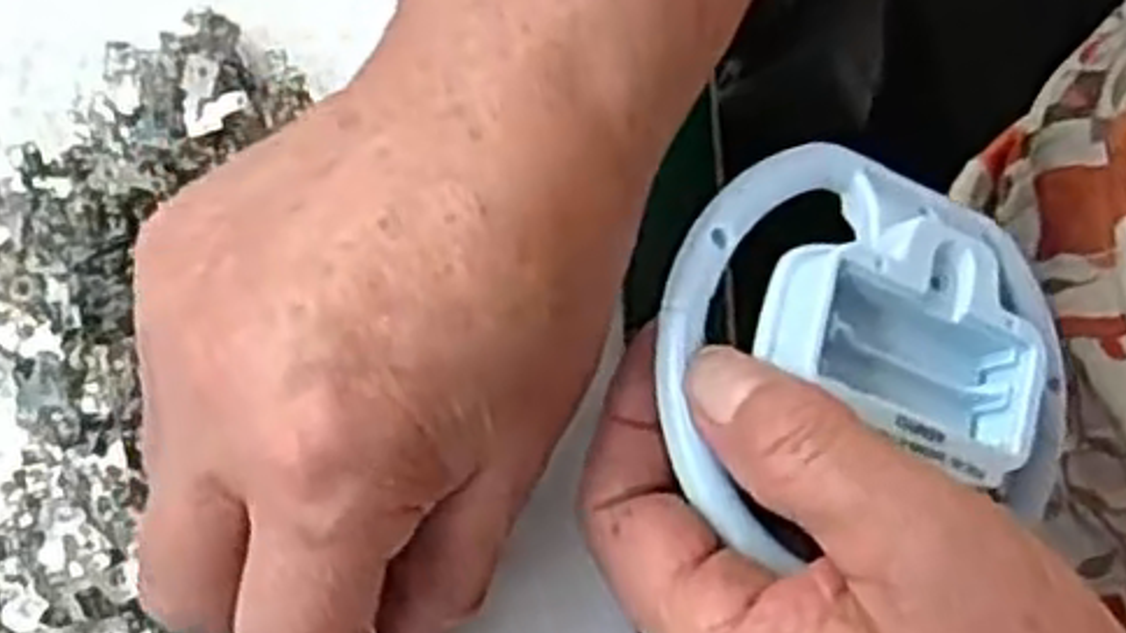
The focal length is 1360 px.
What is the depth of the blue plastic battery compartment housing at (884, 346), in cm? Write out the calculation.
Edges: (797, 147), (797, 571)
True span ≈ 9.1 cm
Span in pixels = 571 - 147 = 424 px
Depth = focal length × true span / span in pixels = 1360 × 9.1 / 424 = 29.2 cm
